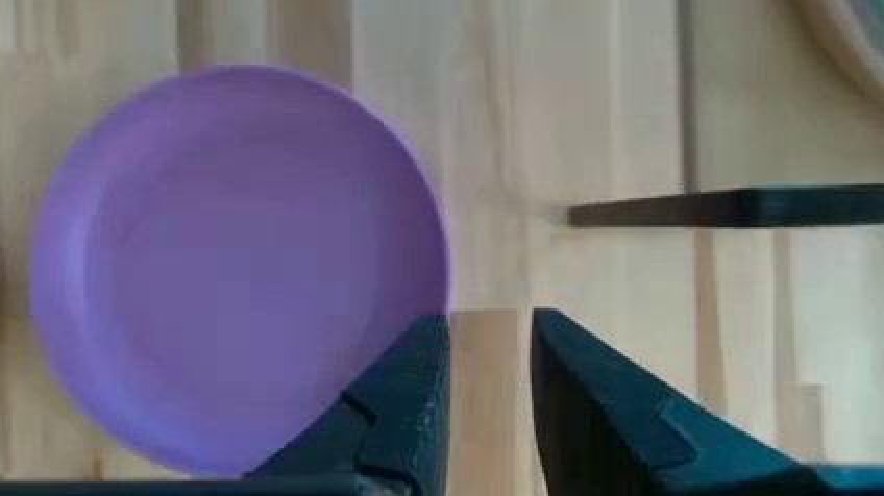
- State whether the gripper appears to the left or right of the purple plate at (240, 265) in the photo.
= right
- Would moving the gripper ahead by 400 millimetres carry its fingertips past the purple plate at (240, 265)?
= Yes.
